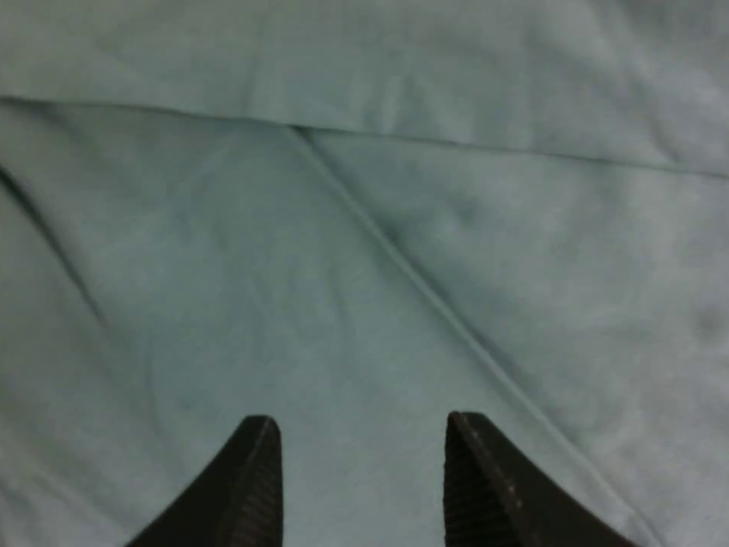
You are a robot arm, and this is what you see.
camera-to-pixel <631, 384> distance (inches): 8.4
farther from lens, pixel <69, 481> or pixel <384, 96>: pixel <69, 481>
pixel <99, 162> distance to camera (inches): 9.3
depth of pixel <475, 244> (inches): 8.6
point-to-point distance pixel <631, 384>–pixel <384, 96> (inches): 4.6
